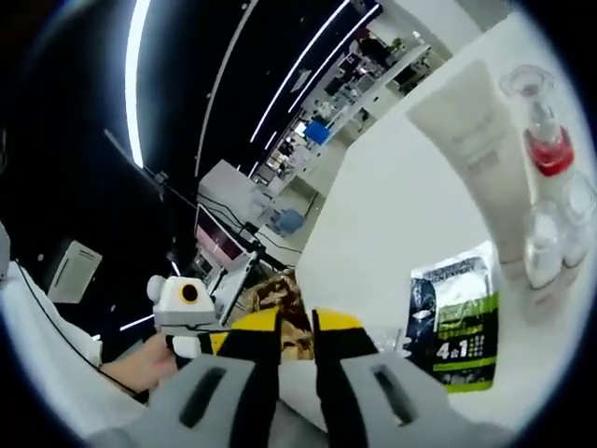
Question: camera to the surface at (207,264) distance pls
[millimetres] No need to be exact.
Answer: 1500 millimeters

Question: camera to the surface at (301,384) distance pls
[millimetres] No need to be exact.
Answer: 248 millimeters

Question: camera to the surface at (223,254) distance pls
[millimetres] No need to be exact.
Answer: 742 millimeters

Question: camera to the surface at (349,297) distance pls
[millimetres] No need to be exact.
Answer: 320 millimeters

